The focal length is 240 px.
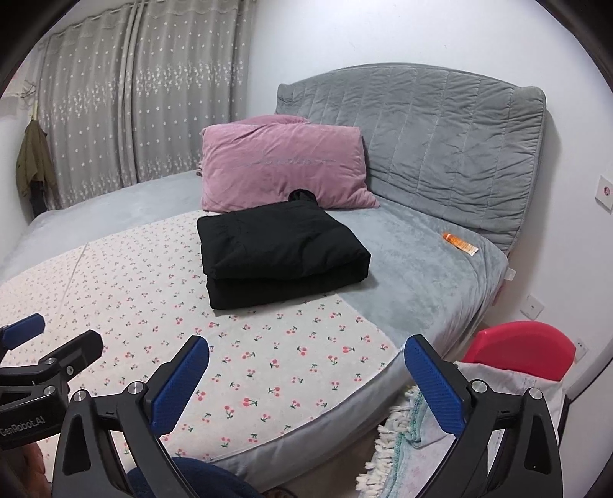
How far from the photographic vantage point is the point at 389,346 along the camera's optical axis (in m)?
0.364

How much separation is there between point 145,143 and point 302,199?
2.209m

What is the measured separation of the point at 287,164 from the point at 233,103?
2139 mm

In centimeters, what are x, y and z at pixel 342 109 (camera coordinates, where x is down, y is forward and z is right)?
(-82.1, 104.0, 18.2)

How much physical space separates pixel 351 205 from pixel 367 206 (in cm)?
7.5

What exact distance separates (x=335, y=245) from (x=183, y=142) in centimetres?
242.8

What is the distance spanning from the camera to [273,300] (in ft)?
1.404

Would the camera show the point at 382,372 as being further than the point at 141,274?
No

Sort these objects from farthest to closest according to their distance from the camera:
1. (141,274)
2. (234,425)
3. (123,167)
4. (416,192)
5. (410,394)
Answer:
(123,167)
(416,192)
(141,274)
(410,394)
(234,425)

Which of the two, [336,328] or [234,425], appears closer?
[234,425]

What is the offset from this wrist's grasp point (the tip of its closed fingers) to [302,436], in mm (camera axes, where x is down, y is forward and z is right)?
(174, 112, -8)

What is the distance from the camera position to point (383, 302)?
0.458 meters

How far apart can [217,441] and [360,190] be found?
2.871ft

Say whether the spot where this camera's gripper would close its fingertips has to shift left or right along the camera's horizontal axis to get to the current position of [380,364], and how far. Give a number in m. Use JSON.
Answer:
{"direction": "right", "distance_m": 0.110}

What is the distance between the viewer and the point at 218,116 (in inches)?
82.16

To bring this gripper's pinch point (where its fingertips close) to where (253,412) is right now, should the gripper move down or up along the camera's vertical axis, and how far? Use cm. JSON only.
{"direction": "down", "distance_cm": 15.0}

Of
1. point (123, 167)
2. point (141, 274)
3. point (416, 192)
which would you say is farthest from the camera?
point (123, 167)

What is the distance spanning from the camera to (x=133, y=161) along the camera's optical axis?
1.763m

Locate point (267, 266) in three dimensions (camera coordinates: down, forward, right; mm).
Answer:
(0, 399, -68)

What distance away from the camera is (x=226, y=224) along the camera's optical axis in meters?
0.521

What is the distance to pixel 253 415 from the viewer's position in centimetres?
25.3

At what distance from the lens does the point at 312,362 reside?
333 mm

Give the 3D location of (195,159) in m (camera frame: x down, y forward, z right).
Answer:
(-1.171, 2.204, -1.226)

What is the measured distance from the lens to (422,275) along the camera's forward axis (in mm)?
541

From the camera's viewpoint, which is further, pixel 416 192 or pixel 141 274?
pixel 416 192

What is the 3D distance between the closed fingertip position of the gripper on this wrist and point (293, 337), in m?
0.256

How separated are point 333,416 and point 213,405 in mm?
158
